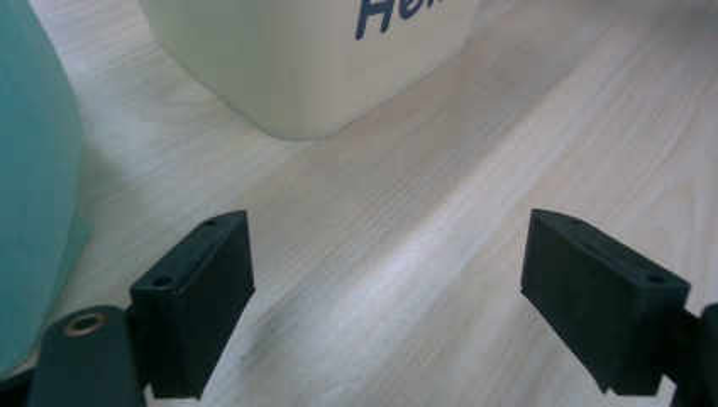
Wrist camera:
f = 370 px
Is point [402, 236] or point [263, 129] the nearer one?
point [402, 236]

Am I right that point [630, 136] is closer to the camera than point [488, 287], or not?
no

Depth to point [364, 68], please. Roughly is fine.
143 millimeters

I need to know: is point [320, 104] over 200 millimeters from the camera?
no

